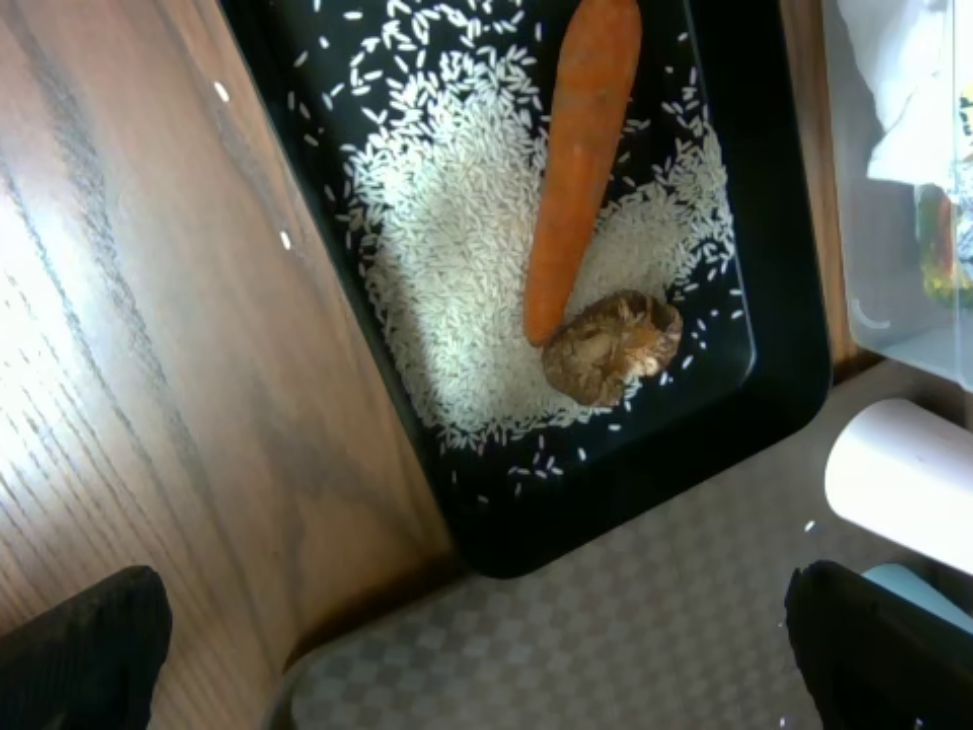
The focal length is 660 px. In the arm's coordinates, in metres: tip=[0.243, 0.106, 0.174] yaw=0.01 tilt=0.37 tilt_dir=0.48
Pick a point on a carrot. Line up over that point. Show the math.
Carrot: pixel (605, 31)
Going straight down, the gripper lands at: (328, 324)
Gap right in the image ≈ 0.099 m
Gap up in the image ≈ 0.108 m
Image right, in the arm's axes = (cos(yaw), sin(yaw)) = (cos(0.01), sin(0.01)) = (1.000, 0.010)
Image up, in the arm's axes = (-sin(yaw), cos(yaw)) = (-0.010, 1.000)
Move = gap right × image right + gap up × image up = 0.099 × (1.000, 0.010) + 0.108 × (-0.010, 1.000) = (0.098, 0.109) m
New position = tip + move = (0.243, 0.106) + (0.098, 0.109) = (0.341, 0.215) m
Length of the move = √(0.098² + 0.109²) = 0.147 m
Lined up to begin with (within 0.02 m)? 0.147 ≥ 0.02, so no
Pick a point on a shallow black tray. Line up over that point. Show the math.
Shallow black tray: pixel (749, 396)
Going straight down, the gripper lands at: (328, 324)
Gap right in the image ≈ 0.204 m
Gap up in the image ≈ -0.047 m
Image right, in the arm's axes = (cos(yaw), sin(yaw)) = (cos(0.01), sin(0.01)) = (1.000, 0.010)
Image up, in the arm's axes = (-sin(yaw), cos(yaw)) = (-0.010, 1.000)
Move = gap right × image right + gap up × image up = 0.204 × (1.000, 0.010) + (-0.047) × (-0.010, 1.000) = (0.204, -0.045) m
New position = tip + move = (0.243, 0.106) + (0.204, -0.045) = (0.447, 0.061) m
Length of the move = √(0.204² + (-0.045)²) = 0.209 m
Lined up to begin with (within 0.02 m)? 0.209 ≥ 0.02, so no
